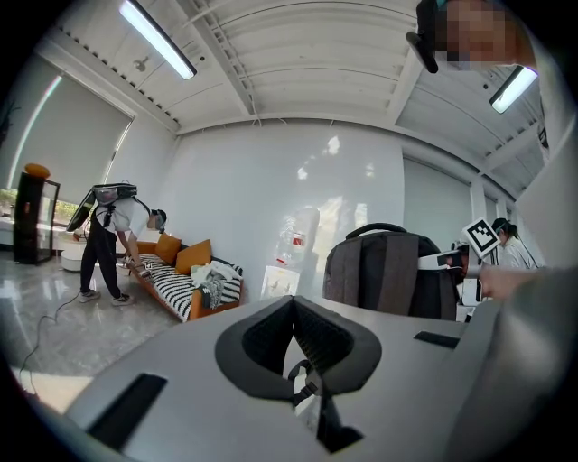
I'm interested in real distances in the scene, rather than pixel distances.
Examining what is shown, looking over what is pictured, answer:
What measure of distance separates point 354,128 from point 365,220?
1.27 metres

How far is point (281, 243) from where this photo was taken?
1177 mm

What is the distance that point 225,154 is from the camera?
1777 millimetres

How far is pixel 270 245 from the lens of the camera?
145.8 cm

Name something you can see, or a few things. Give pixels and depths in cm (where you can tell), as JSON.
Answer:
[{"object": "water dispenser", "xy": [293, 249]}, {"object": "person", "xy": [108, 235]}, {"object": "striped sofa", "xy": [185, 283], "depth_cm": 114.3}]

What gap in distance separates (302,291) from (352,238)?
115.9cm

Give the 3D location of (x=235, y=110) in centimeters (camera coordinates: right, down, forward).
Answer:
(-84.4, -186.1, 161.9)

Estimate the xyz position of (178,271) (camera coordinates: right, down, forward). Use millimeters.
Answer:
(-1290, 474, 1285)

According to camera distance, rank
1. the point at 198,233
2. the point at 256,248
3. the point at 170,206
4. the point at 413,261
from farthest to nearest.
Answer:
the point at 170,206 → the point at 198,233 → the point at 256,248 → the point at 413,261

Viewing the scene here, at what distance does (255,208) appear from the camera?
1.55m

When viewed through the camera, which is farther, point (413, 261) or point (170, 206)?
point (170, 206)

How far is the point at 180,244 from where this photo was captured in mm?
1589

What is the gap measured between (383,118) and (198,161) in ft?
9.15

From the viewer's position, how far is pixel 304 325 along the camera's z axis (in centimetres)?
8.4

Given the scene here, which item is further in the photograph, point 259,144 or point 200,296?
point 259,144

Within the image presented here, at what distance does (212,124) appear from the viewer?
69.15 inches

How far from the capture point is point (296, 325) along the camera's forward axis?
0.09m

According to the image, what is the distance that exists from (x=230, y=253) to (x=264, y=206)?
68.6 cm
